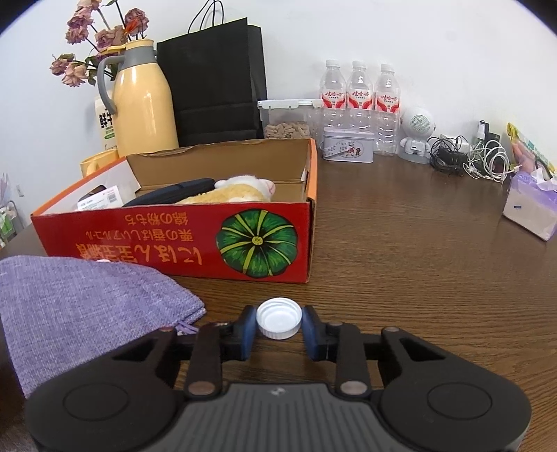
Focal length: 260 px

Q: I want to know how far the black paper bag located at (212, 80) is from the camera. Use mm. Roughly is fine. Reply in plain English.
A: It's 469 millimetres away.
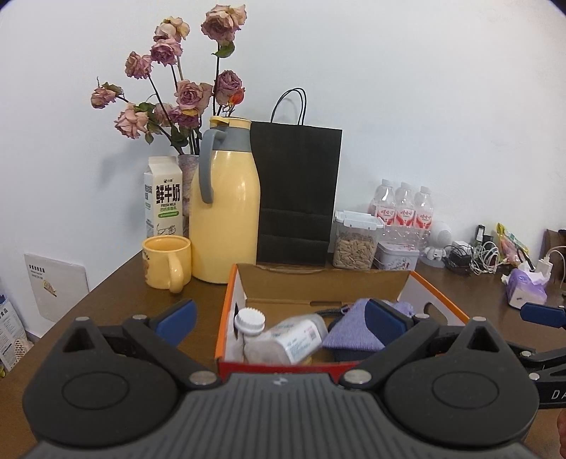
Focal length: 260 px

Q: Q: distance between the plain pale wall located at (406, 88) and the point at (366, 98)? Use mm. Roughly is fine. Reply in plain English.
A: That's roughly 140 millimetres.
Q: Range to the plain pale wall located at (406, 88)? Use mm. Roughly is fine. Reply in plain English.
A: Approximately 620 millimetres.
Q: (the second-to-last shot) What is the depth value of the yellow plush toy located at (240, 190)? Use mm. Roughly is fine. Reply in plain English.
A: It's 213 millimetres away.
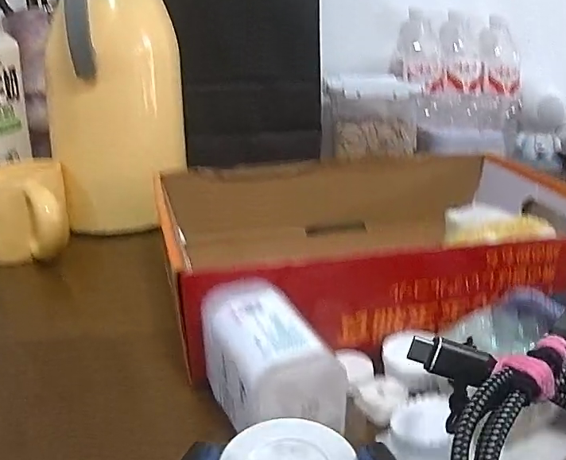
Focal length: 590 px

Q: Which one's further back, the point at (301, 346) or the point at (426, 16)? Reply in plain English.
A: It's the point at (426, 16).
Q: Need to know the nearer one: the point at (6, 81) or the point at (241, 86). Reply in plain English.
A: Should be the point at (6, 81).
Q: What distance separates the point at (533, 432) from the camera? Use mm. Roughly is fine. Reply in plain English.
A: About 241 millimetres from the camera.
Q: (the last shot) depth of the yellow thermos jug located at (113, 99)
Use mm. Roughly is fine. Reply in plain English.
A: 536 millimetres from the camera.
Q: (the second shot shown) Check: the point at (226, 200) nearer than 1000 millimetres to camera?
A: Yes.
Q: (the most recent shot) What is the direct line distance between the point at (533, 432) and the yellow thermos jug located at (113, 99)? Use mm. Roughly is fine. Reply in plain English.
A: Somewhere around 456 millimetres.
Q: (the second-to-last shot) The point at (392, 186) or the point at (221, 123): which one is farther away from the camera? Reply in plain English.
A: the point at (392, 186)
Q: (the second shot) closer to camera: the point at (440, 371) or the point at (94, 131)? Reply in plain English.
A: The point at (440, 371) is nearer.
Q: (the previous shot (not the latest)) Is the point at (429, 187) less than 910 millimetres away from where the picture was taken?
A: Yes.
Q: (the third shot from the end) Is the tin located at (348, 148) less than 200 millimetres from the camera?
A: No.
